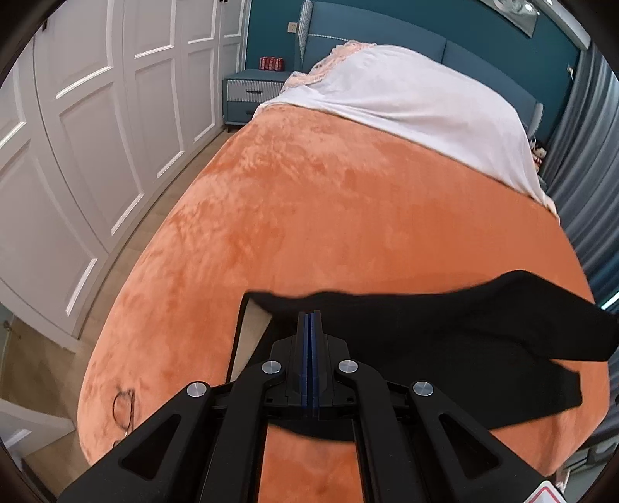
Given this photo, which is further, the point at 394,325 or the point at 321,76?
the point at 321,76

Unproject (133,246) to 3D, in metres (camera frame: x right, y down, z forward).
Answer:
(-0.842, -0.063, 0.903)

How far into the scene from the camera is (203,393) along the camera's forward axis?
0.063 metres

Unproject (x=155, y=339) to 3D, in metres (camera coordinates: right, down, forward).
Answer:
(-0.215, 0.109, 0.266)

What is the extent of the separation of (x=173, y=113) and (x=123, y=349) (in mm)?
1211

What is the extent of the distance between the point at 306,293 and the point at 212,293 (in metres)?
0.140

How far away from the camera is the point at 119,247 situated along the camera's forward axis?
84.2 centimetres

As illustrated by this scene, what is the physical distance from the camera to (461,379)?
0.294m

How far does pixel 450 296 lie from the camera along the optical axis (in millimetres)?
379

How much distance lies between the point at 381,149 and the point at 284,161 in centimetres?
35.5

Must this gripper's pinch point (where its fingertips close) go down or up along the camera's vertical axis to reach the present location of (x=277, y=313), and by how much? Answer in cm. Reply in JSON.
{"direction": "down", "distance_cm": 3.9}

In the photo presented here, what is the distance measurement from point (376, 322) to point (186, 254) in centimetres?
31.8

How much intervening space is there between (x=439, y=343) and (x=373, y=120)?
0.862m

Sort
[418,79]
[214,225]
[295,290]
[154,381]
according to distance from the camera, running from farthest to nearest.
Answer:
[418,79]
[214,225]
[295,290]
[154,381]

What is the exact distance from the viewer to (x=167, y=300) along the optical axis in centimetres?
30.3

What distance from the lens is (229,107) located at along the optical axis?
4.560ft

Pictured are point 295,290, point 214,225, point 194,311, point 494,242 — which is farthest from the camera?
point 494,242

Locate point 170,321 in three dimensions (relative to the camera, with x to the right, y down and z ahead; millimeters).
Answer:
(-198, 86, 286)

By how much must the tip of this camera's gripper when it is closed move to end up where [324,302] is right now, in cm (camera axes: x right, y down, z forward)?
(1.8, 2.7, 21.7)

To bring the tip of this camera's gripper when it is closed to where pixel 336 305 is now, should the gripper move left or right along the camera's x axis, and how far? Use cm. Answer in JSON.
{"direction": "right", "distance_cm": 3.6}

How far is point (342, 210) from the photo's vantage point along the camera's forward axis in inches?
19.13

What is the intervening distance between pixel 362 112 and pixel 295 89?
15.98 inches

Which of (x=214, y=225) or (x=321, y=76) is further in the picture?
(x=321, y=76)

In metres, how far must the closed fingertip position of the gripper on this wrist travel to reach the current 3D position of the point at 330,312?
0.211

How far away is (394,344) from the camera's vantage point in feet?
1.043

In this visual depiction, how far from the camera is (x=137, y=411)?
0.652ft

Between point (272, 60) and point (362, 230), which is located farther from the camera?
point (272, 60)
